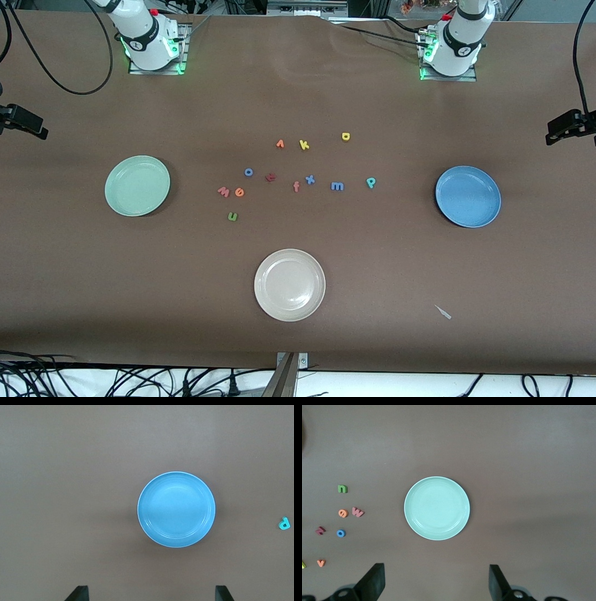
> If the hand keeps moving straight where it points, how far until the fingertips are level with the blue plate located at (175,509)?
The approach-axis offset between the TCP and the blue plate located at (175,509) is 0.397 meters.
> up or down, gripper frame, gripper line to the blue plate located at (175,509), how far
In the eye-in-hand camera, the up/down gap between the gripper's aim and the blue plate located at (175,509) is 0.027 meters up.
> What side-to-side motion aligns the claw with the blue plate located at (175,509)?
The lateral shift required before the jaws line up with the blue plate located at (175,509) is 0.034 meters right.
